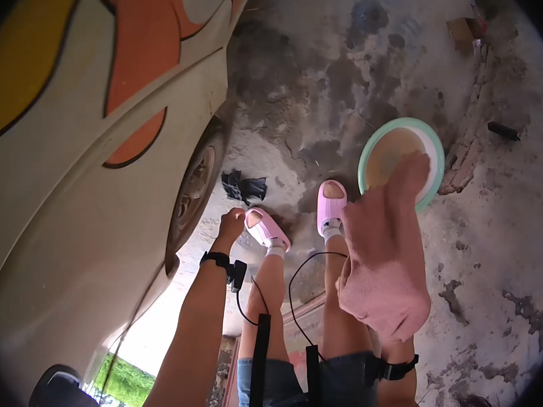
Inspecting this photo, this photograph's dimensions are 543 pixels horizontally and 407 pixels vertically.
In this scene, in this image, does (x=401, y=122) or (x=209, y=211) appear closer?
(x=401, y=122)

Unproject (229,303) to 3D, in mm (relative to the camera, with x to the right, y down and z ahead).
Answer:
(-253, 619, 1167)

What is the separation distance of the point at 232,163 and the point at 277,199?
8.78 inches

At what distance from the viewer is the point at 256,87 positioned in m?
0.637

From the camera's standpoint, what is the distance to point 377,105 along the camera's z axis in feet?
2.060

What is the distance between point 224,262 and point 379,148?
2.504 feet

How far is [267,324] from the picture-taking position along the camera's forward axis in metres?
0.479

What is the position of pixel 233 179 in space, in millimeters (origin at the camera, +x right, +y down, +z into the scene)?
(-143, -90, 779)

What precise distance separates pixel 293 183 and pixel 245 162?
195mm

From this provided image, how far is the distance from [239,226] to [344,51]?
2.165 ft

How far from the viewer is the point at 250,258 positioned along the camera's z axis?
98.3cm

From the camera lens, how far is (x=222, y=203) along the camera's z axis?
851mm

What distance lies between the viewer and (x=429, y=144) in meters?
0.574

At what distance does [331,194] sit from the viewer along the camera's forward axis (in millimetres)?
762

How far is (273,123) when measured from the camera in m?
0.694

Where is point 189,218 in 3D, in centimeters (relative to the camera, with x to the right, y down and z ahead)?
(-27.0, 5.1, 65.5)

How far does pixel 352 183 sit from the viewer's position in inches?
29.47

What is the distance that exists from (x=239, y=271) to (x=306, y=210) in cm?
47.1

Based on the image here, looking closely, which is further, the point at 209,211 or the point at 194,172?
the point at 209,211

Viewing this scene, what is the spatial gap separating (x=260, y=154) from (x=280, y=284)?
46.1cm
